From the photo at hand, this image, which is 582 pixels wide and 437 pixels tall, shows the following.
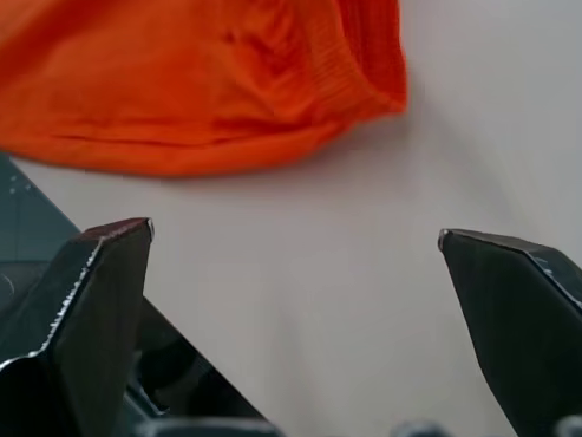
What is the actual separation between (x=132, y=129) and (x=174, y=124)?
0.03m

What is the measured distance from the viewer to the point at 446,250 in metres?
0.10

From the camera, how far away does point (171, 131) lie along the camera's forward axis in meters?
0.25

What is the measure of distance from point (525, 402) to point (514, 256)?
0.073 ft

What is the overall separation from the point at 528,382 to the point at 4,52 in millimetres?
343

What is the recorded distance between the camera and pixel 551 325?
0.07 meters

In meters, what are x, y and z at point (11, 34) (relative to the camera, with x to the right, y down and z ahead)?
(-0.186, -0.122, 0.294)

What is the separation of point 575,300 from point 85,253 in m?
0.07

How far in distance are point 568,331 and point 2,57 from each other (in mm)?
345

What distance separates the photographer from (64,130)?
27.1 centimetres

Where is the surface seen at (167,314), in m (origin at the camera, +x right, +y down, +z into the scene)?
(-0.057, 0.044, 0.212)

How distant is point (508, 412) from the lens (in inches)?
3.07

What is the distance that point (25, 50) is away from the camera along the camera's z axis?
0.29 m

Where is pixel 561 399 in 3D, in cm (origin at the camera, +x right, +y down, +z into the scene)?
(3.7, 2.5, 6.6)

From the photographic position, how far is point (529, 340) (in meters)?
0.07

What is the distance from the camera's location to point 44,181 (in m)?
0.28

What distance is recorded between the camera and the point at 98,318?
2.56 inches

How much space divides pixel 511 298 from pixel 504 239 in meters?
0.01
